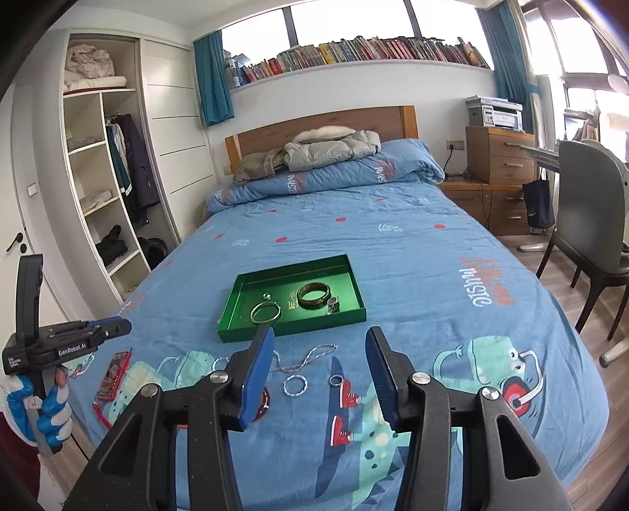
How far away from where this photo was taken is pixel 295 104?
161.3 centimetres

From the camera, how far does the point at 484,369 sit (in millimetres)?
294

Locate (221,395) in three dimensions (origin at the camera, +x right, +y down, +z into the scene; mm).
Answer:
(-33, 43, 68)

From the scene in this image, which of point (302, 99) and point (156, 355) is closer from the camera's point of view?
point (156, 355)

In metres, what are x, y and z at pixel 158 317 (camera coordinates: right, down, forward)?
(-0.470, 0.144, 0.579)

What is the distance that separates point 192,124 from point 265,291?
6.194 feet

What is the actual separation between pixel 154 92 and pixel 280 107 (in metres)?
1.033

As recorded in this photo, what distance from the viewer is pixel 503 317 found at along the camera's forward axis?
14.38 inches

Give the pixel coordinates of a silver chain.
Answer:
(309, 358)

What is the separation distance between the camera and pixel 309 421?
299mm

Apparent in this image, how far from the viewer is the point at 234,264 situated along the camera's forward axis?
0.766 metres

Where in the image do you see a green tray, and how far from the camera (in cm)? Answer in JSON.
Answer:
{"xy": [355, 314], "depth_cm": 44.2}

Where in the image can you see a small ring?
(336, 379)

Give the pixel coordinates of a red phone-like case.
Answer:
[114, 375]

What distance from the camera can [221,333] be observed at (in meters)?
0.447

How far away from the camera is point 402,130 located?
1569mm

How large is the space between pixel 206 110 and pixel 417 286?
2102mm

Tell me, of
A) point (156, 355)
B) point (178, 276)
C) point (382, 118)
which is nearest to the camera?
point (156, 355)

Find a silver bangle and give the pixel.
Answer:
[265,313]

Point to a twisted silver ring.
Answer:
(295, 385)

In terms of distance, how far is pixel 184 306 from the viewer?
603mm

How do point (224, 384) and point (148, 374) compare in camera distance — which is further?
point (148, 374)

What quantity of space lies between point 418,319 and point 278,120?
1.892 metres
